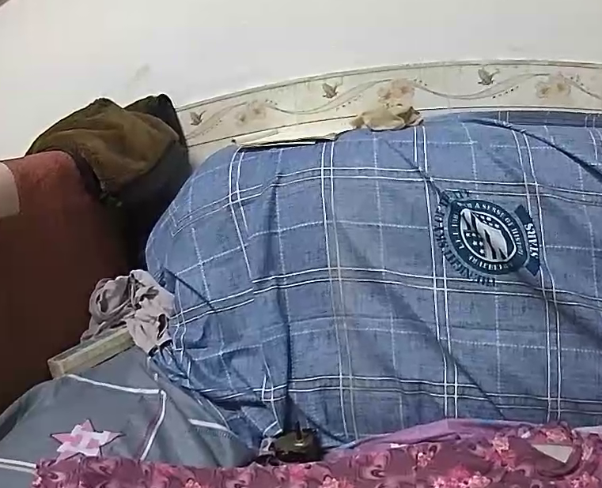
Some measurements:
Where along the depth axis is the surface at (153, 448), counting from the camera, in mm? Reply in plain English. Depth: 511 millimetres.
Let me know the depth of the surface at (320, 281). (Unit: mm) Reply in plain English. Maybe 664 millimetres.
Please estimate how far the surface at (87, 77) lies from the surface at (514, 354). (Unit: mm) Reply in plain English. Looks like 1111 millimetres.
